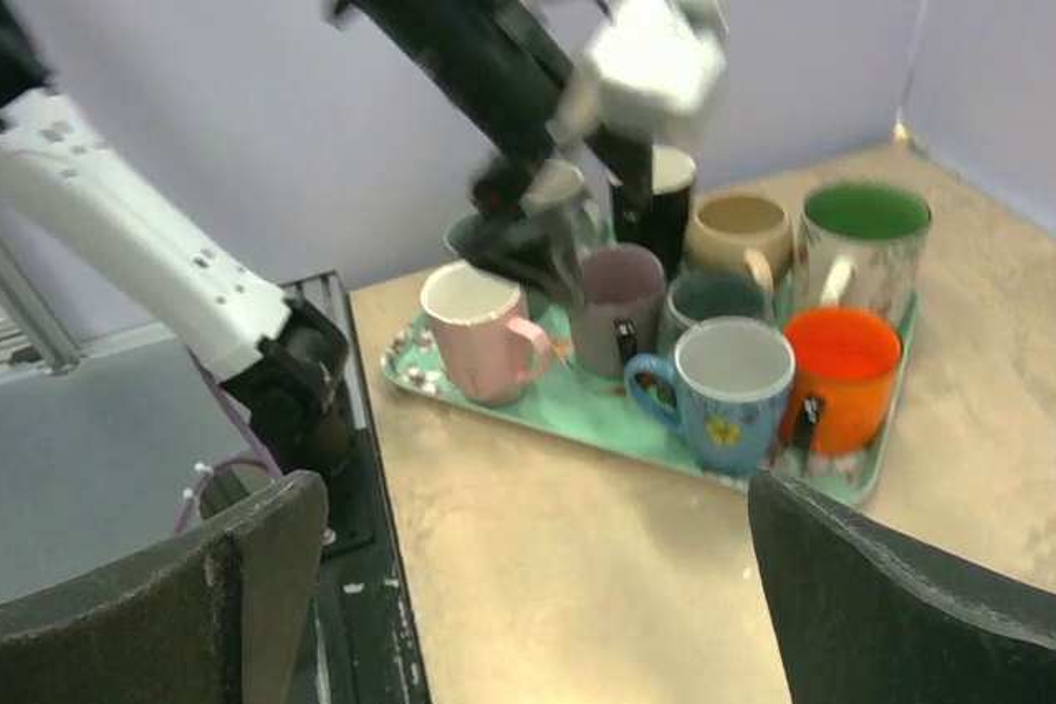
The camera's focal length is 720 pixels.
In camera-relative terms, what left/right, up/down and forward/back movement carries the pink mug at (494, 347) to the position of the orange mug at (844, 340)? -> Right 269 millimeters, up 3 millimeters, back 24 millimeters
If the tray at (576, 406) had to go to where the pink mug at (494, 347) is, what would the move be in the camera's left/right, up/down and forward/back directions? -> Left 68 millimeters, up 47 millimeters, back 62 millimeters
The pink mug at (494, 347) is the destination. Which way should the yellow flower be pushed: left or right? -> Left
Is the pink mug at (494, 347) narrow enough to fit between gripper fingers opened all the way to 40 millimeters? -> No
